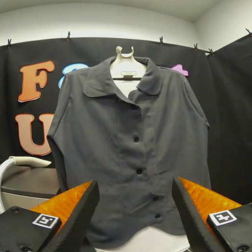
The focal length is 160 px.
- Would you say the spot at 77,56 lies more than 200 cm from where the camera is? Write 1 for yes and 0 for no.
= 0
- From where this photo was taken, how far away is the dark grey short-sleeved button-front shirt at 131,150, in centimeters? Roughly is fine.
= 39
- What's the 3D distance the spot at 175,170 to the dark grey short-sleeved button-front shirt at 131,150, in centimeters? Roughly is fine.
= 14
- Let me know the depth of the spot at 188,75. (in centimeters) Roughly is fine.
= 116
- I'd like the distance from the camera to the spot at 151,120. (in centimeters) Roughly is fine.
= 42
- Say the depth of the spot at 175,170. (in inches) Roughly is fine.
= 16
